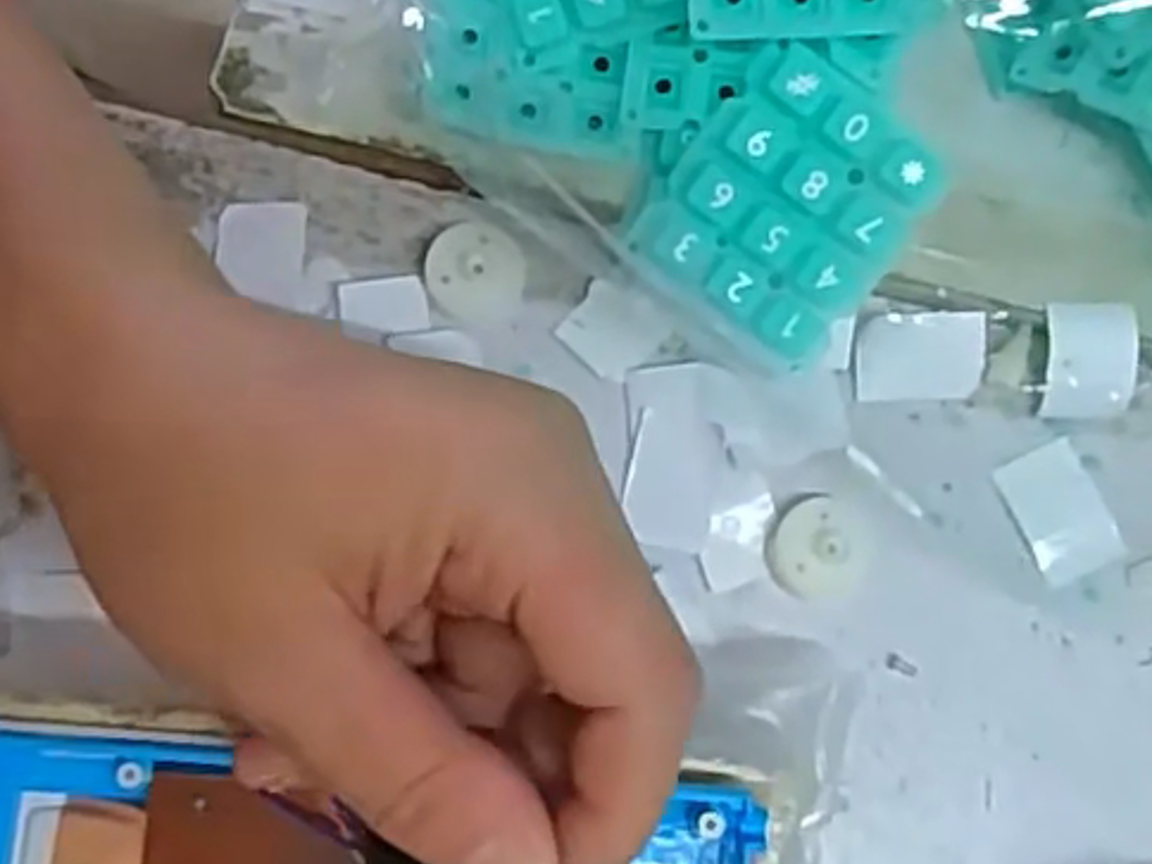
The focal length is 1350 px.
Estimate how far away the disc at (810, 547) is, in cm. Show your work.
Edges: (815, 493), (815, 600)
Physical size ≈ 2.4 cm
Size in the image = 600 - 493 = 107 px
Distance = focal length · physical size / size in the image = 1350 · 2.4 / 107 = 30.3 cm
